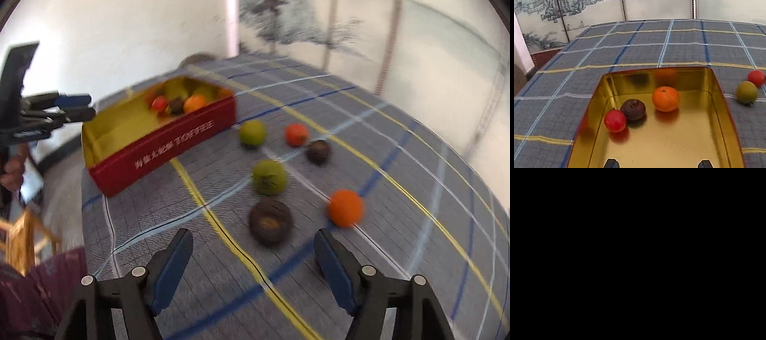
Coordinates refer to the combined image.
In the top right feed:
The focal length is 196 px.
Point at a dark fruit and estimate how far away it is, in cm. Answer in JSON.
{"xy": [633, 110], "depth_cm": 28.0}
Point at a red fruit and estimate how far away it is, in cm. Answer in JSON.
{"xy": [614, 121], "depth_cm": 26.2}
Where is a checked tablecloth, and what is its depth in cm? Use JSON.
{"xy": [688, 47], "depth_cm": 46.2}
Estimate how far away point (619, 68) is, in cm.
41.4
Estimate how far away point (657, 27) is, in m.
0.593
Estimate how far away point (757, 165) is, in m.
0.214
